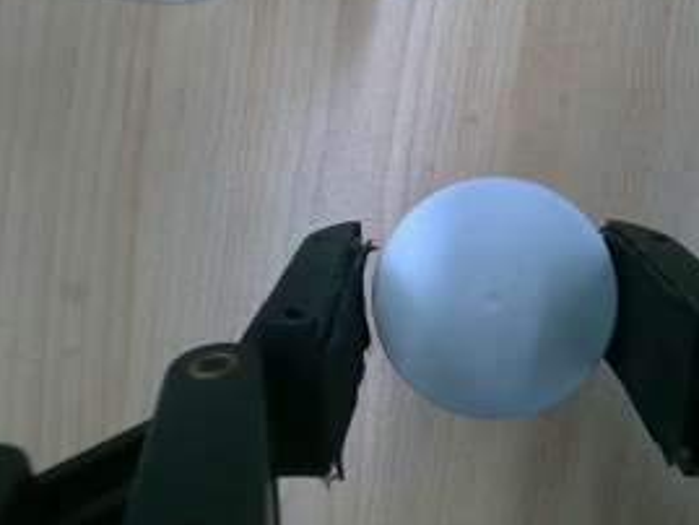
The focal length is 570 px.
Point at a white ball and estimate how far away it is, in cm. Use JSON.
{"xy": [495, 281], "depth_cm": 8.8}
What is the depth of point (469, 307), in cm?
8.7
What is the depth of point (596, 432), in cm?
14.5
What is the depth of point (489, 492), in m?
0.148
